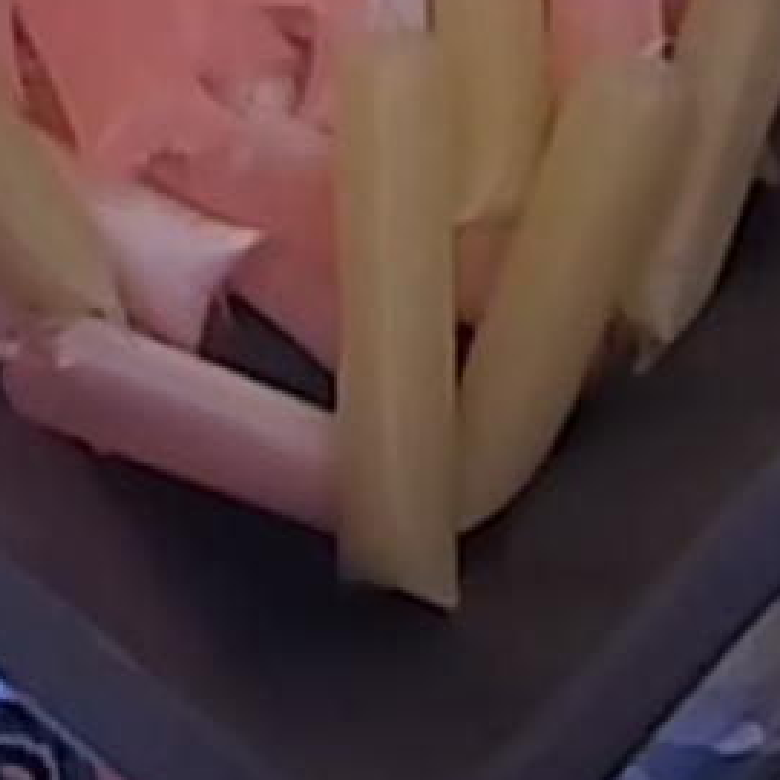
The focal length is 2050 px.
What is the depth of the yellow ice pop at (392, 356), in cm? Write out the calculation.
Edges: (389, 29), (400, 596)
Actual size ≈ 12.0 cm
Size in pixels = √((400 − 389)² + (596 − 29)²) = 567 px
Distance from the camera = focal length × actual size / size in pixels = 2050 × 12.0 / 567 = 43.4 cm
